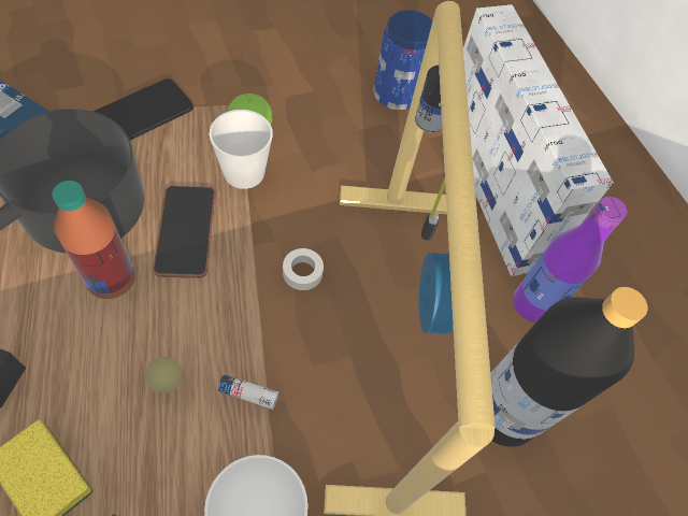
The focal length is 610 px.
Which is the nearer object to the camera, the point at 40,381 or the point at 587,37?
the point at 40,381

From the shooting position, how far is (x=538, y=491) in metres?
0.72

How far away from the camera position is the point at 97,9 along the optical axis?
1.05m

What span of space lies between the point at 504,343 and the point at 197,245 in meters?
0.43

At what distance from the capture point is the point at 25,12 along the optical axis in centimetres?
103.4

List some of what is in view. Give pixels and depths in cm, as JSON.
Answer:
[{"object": "bottle", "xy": [563, 363], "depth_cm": 54.5}]

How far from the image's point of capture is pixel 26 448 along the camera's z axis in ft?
2.19

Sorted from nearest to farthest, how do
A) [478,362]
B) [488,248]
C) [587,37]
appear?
[478,362] < [488,248] < [587,37]

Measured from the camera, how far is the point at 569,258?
2.315 feet

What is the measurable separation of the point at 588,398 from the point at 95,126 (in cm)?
69.9

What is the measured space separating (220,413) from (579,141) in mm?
531

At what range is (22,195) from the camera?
84.3 centimetres

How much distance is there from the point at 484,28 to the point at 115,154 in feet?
1.77

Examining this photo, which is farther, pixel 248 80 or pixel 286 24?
pixel 286 24

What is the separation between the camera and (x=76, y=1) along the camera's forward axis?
1.06 meters

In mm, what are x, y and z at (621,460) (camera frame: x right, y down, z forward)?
(339, 247, 750)

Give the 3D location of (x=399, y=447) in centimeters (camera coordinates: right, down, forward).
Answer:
(6.6, 22.6, 73.2)

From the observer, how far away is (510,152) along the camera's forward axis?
80.5cm
